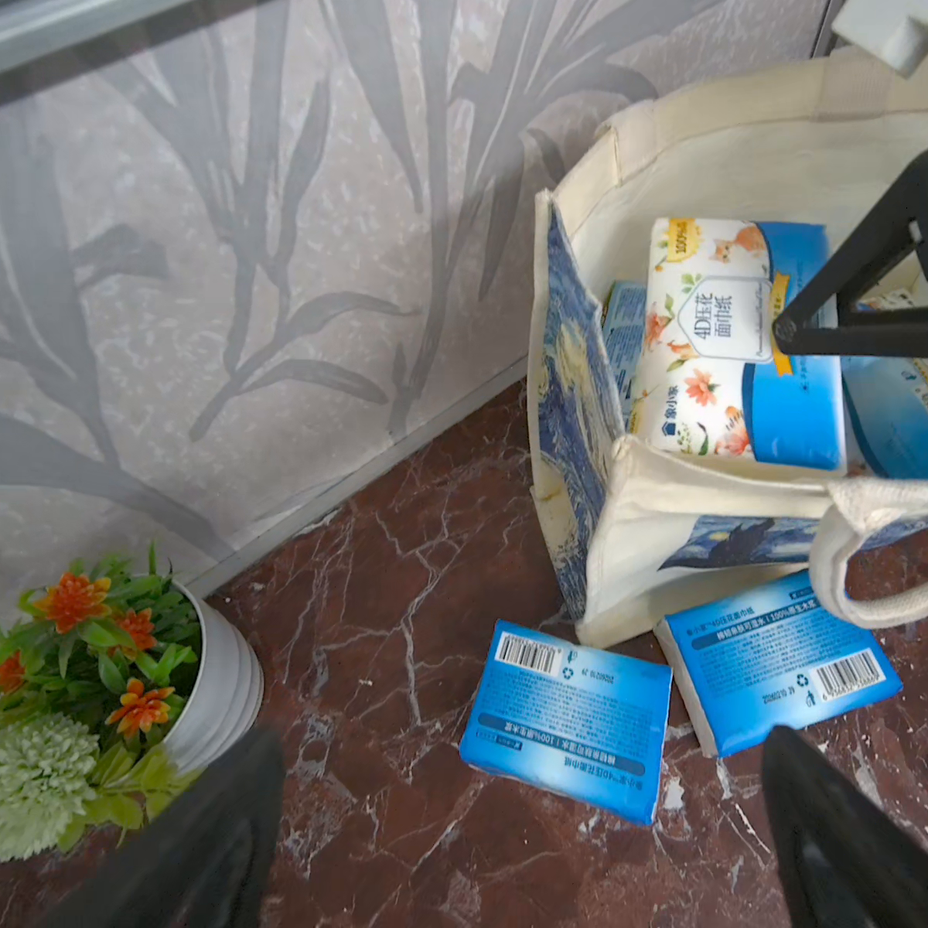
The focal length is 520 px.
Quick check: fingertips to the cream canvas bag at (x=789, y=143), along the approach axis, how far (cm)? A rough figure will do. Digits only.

34

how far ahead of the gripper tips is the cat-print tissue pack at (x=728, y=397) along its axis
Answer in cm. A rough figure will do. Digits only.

16

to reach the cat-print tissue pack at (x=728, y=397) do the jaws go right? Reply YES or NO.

YES

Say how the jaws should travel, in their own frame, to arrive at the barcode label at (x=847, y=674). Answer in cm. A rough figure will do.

22 right, 19 down and 19 forward

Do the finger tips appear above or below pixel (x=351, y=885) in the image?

above

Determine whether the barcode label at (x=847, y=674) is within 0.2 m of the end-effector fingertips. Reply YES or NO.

NO

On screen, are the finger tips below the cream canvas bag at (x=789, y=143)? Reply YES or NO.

YES

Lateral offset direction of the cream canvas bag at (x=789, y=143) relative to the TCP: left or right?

right

